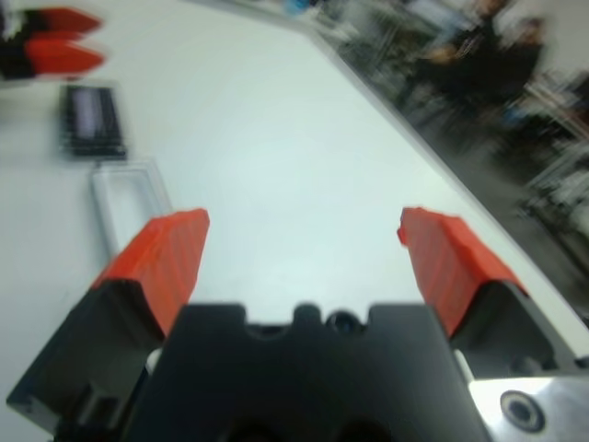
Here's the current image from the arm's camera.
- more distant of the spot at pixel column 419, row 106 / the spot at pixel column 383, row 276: the spot at pixel column 419, row 106
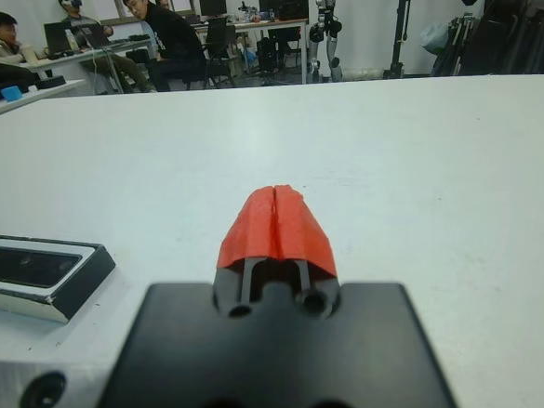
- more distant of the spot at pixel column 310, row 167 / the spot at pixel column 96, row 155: the spot at pixel column 96, row 155
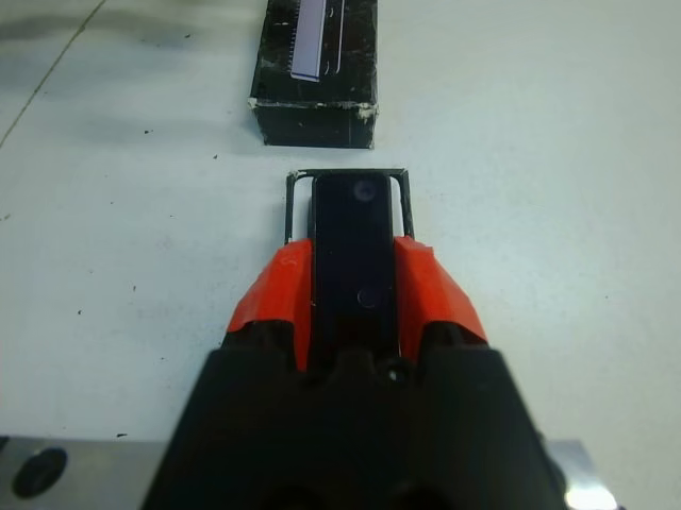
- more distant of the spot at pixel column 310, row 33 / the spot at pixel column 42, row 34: the spot at pixel column 42, row 34
